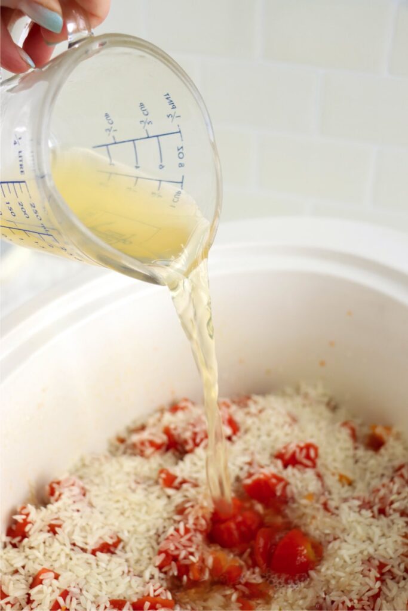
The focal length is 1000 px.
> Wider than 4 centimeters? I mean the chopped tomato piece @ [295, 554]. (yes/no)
no
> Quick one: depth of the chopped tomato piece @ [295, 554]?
41.7 centimeters
